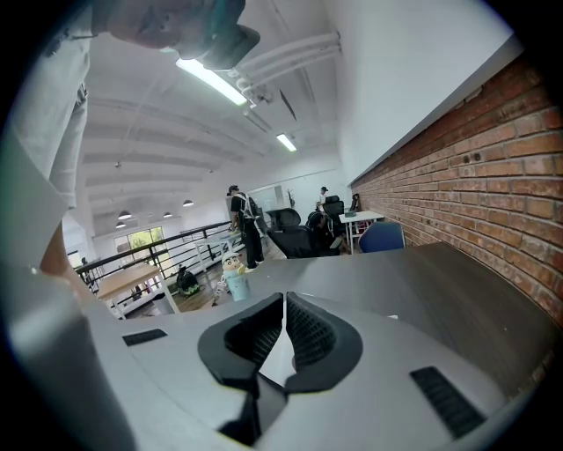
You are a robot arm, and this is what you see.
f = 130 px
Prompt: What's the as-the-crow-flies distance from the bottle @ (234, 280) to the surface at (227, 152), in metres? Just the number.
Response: 5.462

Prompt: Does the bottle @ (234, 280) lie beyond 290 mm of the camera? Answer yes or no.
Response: yes

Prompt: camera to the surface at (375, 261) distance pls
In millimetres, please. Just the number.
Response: 611

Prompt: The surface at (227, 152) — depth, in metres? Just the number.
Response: 4.484

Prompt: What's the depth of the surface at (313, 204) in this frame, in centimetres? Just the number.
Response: 496.4

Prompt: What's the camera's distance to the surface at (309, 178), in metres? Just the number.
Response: 4.808

